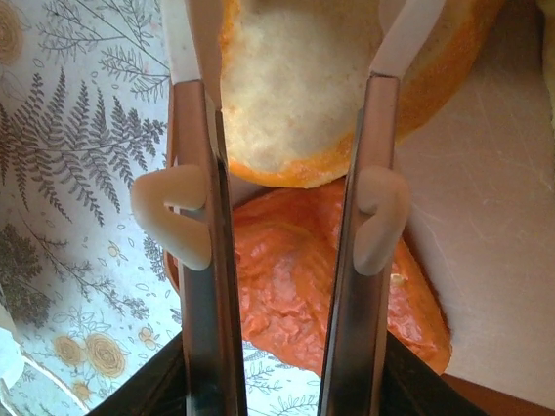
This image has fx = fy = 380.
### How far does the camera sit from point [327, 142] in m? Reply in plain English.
Around 0.136 m.

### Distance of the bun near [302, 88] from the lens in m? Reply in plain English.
0.130 m from the camera.

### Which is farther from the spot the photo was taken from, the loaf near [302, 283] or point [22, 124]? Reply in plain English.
Point [22, 124] lies farther out.

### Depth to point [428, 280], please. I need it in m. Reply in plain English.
It's about 0.183 m away.

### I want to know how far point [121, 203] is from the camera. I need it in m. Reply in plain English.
Looks like 0.245 m.

